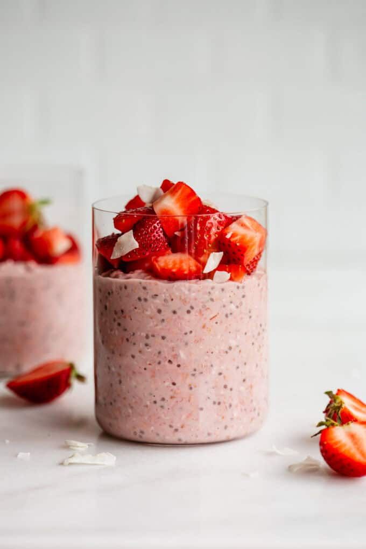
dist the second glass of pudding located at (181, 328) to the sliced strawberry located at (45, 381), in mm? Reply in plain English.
The 3D distance between the second glass of pudding located at (181, 328) and the sliced strawberry located at (45, 381) comes to 104 millimeters.
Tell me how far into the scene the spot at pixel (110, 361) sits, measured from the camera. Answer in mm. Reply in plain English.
The z-distance from the camera to the spot at pixel (110, 361) is 542 millimeters.
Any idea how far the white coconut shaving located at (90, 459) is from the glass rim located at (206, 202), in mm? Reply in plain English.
Taking depth into account, the white coconut shaving located at (90, 459) and the glass rim located at (206, 202) are 119 millimeters apart.
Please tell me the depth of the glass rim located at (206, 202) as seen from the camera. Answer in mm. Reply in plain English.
Relative to the camera, the glass rim located at (206, 202) sits at a depth of 542 millimeters.
